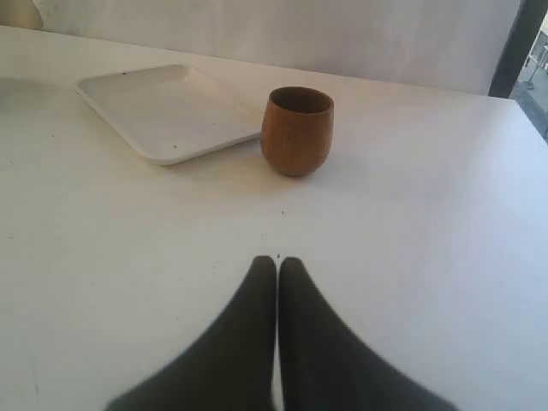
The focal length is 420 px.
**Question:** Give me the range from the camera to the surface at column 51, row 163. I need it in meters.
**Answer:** 0.427 meters

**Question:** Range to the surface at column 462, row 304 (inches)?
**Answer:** 12.8 inches

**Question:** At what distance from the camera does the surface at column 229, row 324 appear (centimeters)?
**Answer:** 8.1 centimeters

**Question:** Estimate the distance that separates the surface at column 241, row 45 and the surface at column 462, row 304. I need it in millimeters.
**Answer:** 553 millimeters

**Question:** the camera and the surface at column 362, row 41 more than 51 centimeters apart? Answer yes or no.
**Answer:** Yes

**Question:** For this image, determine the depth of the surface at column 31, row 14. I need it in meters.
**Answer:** 0.754 meters

